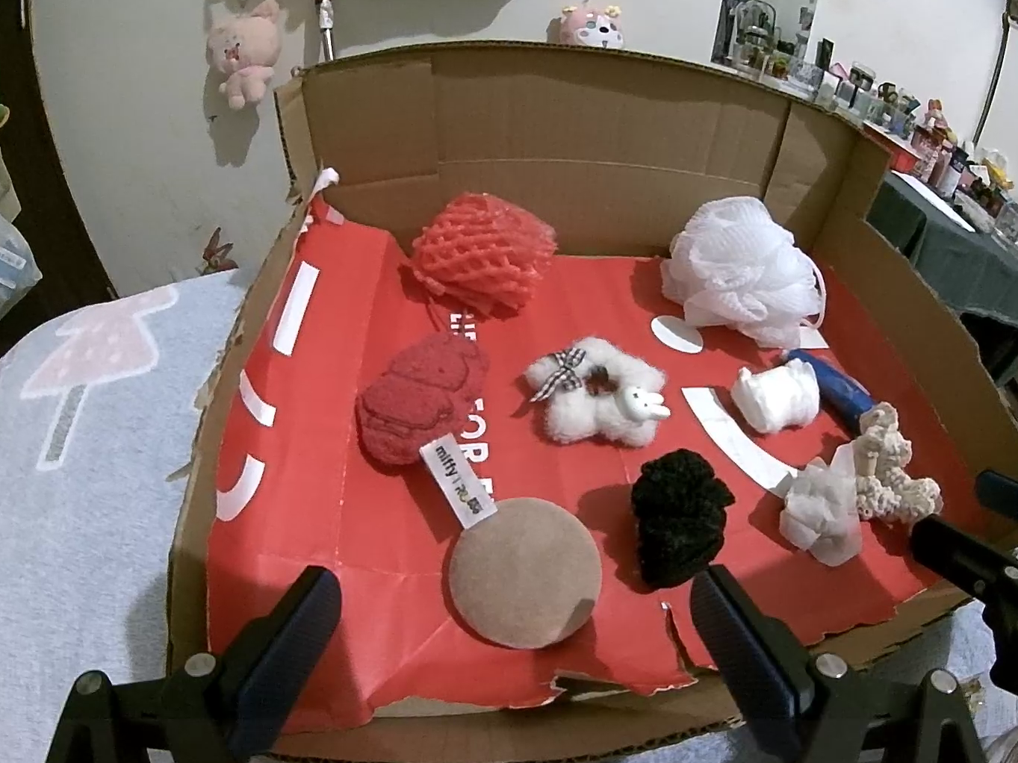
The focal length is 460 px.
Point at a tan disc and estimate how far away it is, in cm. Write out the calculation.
Position in the image: (524, 569)
Edges: (480, 522), (574, 633)
Apparent span = sqrt((574 - 480)**2 + (633 - 522)**2) = 145 px
Actual span ~ 4.9 cm
Depth = focal length * actual span / apparent span = 460 * 4.9 / 145 = 15.5 cm
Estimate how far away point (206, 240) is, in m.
0.97
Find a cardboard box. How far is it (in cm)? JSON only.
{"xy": [589, 111], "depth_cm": 19.7}
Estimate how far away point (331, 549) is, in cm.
14.5
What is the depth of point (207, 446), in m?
0.11
